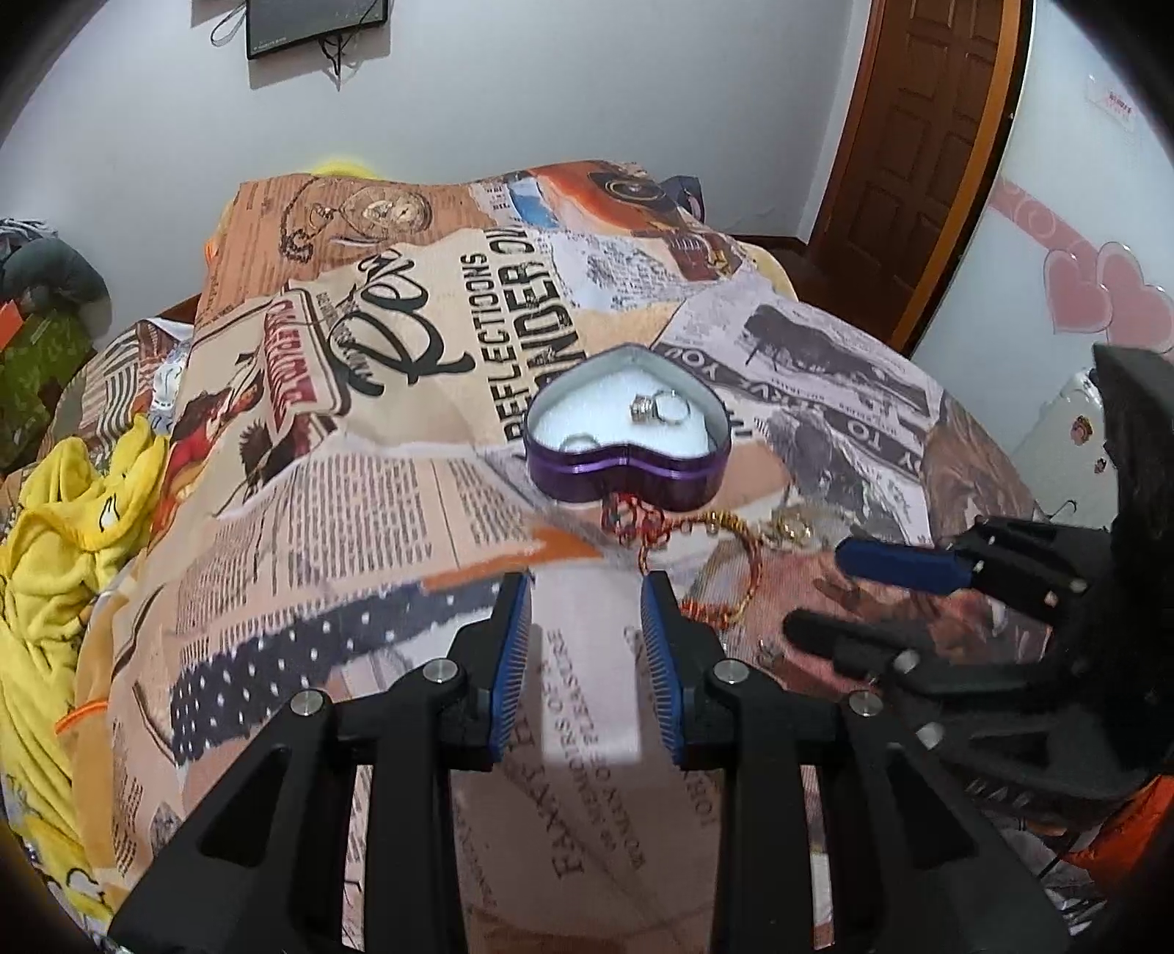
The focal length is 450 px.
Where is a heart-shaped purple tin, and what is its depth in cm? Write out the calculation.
Pixel: (631, 469)
Edge pixels: (526, 417), (732, 434)
Apparent size = √((732 - 526)² + (434 - 417)²) = 207 px
Actual size ≈ 10.0 cm
Depth = focal length × actual size / apparent size = 450 × 10.0 / 207 = 21.7 cm
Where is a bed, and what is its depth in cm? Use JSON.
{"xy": [843, 353], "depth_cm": 32.4}
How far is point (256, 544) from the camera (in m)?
0.154
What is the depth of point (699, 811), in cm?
11.4
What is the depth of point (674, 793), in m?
0.118
